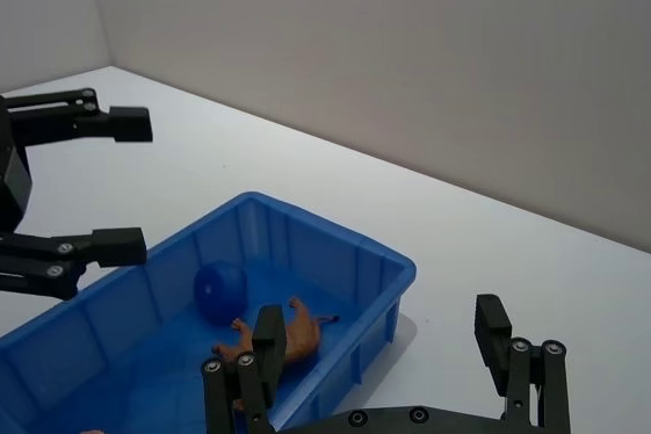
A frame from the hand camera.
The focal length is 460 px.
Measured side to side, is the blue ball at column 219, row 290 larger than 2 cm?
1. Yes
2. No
1
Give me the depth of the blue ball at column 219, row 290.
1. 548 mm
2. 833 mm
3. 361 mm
3
